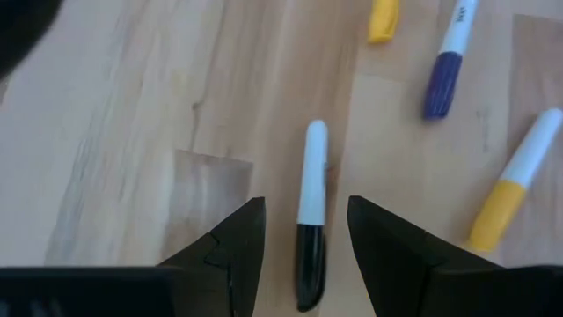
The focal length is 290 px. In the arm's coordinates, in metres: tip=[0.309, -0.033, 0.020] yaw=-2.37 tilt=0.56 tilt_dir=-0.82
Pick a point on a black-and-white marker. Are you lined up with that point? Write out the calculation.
Black-and-white marker: at (307, 211)
Going straight down, the gripper lands at: (305, 213)
Error right in the picture: about 0.001 m
Error up in the picture: about 0.001 m
Picture right, in the arm's axes = (cos(yaw), sin(yaw)) = (cos(-2.37), sin(-2.37)) = (-0.717, -0.697)
Picture up, in the arm's axes = (-sin(yaw), cos(yaw)) = (0.697, -0.717)
Move = error right * picture right + error up * picture up = 0.001 * (-0.717, -0.697) + 0.001 * (0.697, -0.717) = (0.000, -0.001) m
Target = tip + move = (0.309, -0.033) + (0.000, -0.001) = (0.309, -0.034) m
Length of the move = sqrt(0.000^2 + (-0.001)^2) = 0.001 m
Lined up (within 0.02 m)? 0.001 < 0.02, so yes
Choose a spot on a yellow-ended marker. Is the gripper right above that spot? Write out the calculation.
Yellow-ended marker: at (515, 180)
Going straight down, the gripper lands at: (305, 213)
Error right in the picture: about 0.104 m
Error up in the picture: about 0.016 m
Picture right, in the arm's axes = (cos(yaw), sin(yaw)) = (cos(-2.37), sin(-2.37)) = (-0.717, -0.697)
Picture up, in the arm's axes = (-sin(yaw), cos(yaw)) = (0.697, -0.717)
Move = error right * picture right + error up * picture up = 0.104 * (-0.717, -0.697) + 0.016 * (0.697, -0.717) = (-0.063, -0.084) m
Target = tip + move = (0.309, -0.033) + (-0.063, -0.084) = (0.246, -0.117) m
Length of the move = sqrt((-0.063)^2 + (-0.084)^2) = 0.105 m
Lined up (within 0.02 m)? 0.105 >= 0.02, so no
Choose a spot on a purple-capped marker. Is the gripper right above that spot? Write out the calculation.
Purple-capped marker: at (447, 61)
Going straight down, the gripper lands at: (305, 213)
Error right in the picture: about 0.074 m
Error up in the picture: about 0.076 m
Picture right, in the arm's axes = (cos(yaw), sin(yaw)) = (cos(-2.37), sin(-2.37)) = (-0.717, -0.697)
Picture up, in the arm's axes = (-sin(yaw), cos(yaw)) = (0.697, -0.717)
Move = error right * picture right + error up * picture up = 0.074 * (-0.717, -0.697) + 0.076 * (0.697, -0.717) = (0.000, -0.106) m
Target = tip + move = (0.309, -0.033) + (0.000, -0.106) = (0.309, -0.139) m
Length of the move = sqrt(0.000^2 + (-0.106)^2) = 0.106 m
Lined up (within 0.02 m)? 0.106 >= 0.02, so no
